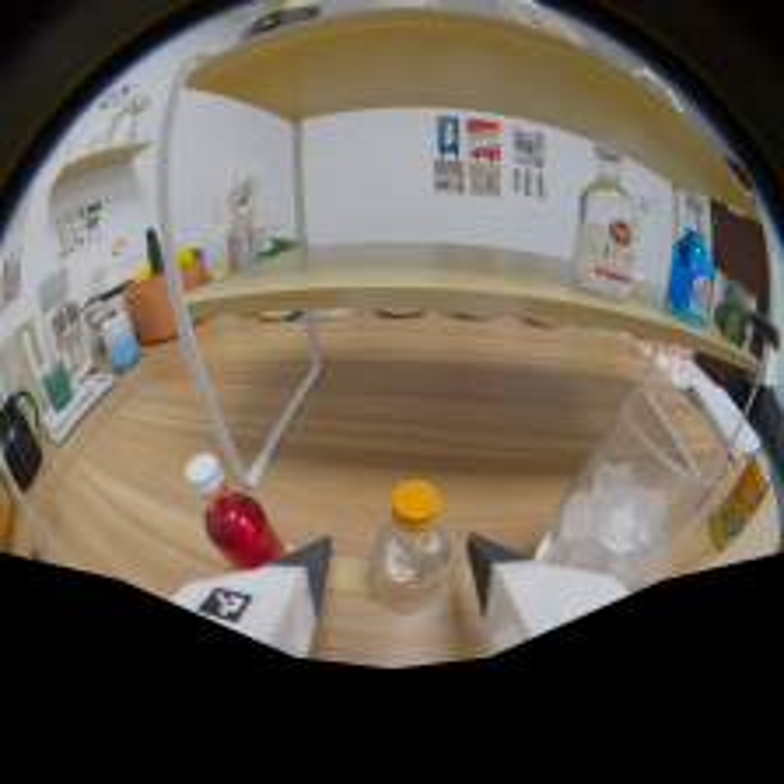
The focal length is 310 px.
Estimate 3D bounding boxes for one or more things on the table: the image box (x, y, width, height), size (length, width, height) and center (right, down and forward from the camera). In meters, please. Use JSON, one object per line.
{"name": "clear bottle with orange cap", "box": [374, 480, 78, 132], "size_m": [0.034, 0.028, 0.097], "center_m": [0.009, 0.085, 0.128]}
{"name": "red liquid bottle", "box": [186, 455, 98, 115], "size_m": [0.036, 0.026, 0.097], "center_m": [-0.080, 0.079, 0.138]}

